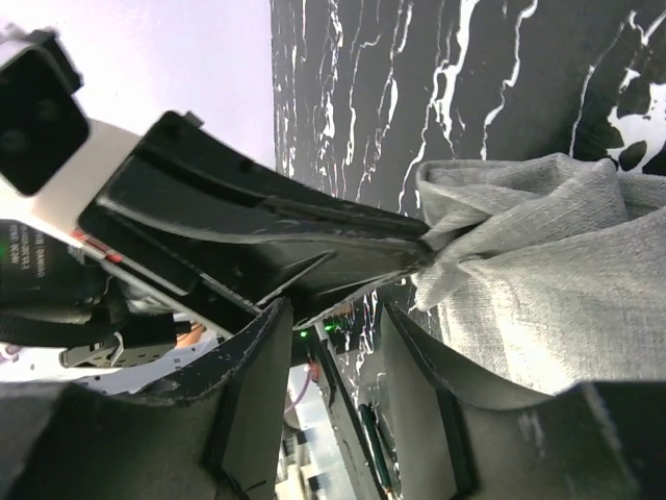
Q: To get my fingers lined up with the cloth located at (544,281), which way and how far do I move sideways?
A: Right by 6.9 centimetres
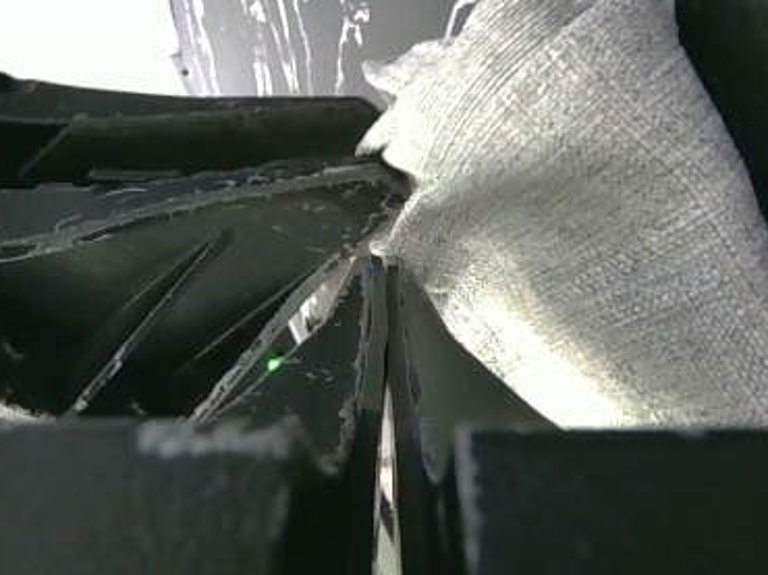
Q: To get my fingers lined up with the cloth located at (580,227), which way and how far do I move sideways?
A: Right by 2.8 centimetres
